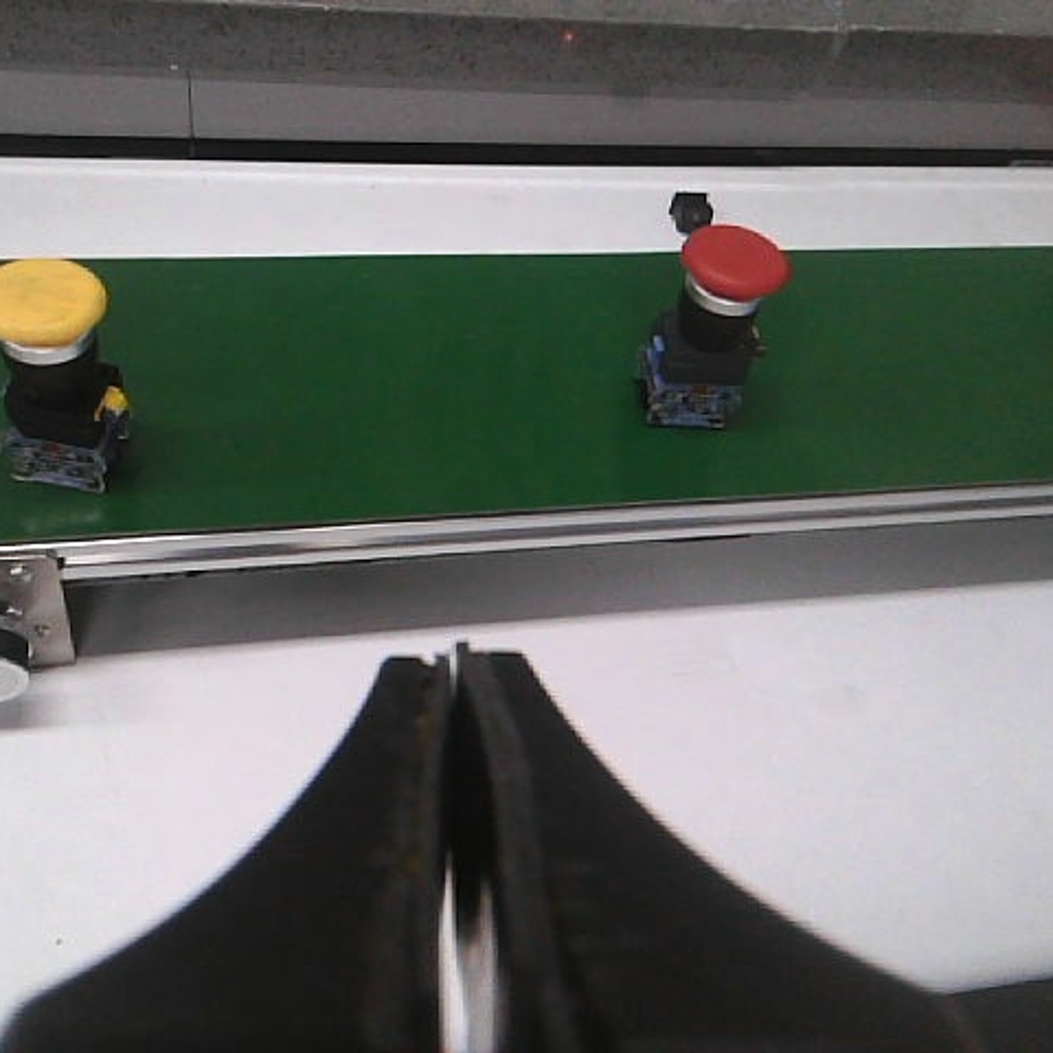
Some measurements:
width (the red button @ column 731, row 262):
4 centimeters
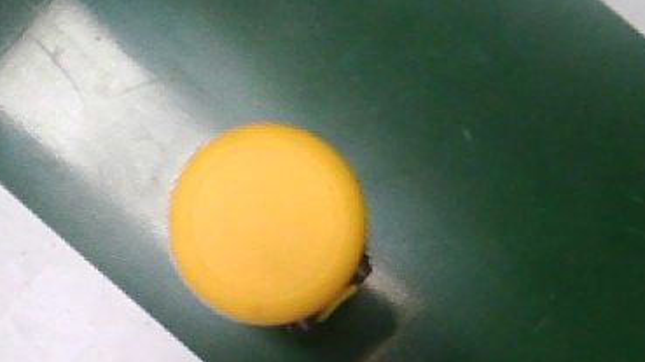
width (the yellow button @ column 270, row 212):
3 centimeters
